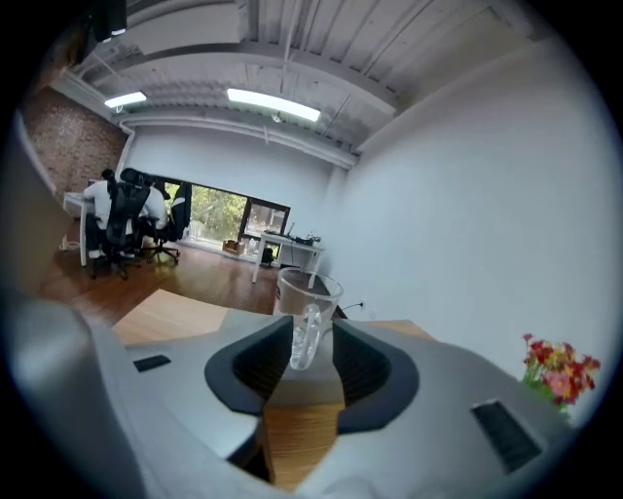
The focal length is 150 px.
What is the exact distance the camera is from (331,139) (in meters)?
2.733

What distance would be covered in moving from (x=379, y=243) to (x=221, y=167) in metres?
3.440

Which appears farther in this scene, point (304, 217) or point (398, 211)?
point (304, 217)

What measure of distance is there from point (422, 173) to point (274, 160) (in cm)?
283.8

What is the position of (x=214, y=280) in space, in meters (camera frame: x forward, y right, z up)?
(1.799, -1.358, -0.453)

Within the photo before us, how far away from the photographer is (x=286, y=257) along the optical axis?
3.205 m

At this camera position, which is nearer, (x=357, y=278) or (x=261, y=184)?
(x=357, y=278)

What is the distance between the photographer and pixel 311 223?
129.75 inches

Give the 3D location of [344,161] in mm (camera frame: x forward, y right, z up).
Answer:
(2563, 613, 1665)

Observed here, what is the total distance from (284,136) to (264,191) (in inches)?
47.05

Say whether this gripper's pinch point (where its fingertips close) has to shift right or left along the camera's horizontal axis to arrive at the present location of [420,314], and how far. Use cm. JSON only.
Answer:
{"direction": "right", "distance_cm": 78.0}

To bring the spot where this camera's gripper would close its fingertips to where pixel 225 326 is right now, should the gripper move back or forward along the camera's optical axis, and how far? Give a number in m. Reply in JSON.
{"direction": "forward", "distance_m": 0.060}

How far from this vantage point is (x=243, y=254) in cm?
300.6

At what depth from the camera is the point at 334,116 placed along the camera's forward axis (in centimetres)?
205.4

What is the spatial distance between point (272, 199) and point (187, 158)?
233.5 cm

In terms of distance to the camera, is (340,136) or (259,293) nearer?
(259,293)

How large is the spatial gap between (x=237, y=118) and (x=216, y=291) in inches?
119.34

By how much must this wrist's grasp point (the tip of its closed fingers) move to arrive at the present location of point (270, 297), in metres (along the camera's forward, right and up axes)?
(1.735, -0.550, -0.609)

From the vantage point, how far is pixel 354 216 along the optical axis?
2.115 metres

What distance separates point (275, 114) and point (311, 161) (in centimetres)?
132.0

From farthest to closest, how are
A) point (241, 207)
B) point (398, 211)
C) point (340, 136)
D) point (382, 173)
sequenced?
1. point (241, 207)
2. point (340, 136)
3. point (382, 173)
4. point (398, 211)

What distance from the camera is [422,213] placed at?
1035 mm

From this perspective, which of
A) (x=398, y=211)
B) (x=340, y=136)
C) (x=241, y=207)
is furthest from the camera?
(x=241, y=207)

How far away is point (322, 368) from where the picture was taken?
147mm

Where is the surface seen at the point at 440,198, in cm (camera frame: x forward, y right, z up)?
(88.5, 98.4, 37.9)

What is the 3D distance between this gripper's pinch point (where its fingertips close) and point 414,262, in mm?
1245

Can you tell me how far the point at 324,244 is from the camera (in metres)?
2.935
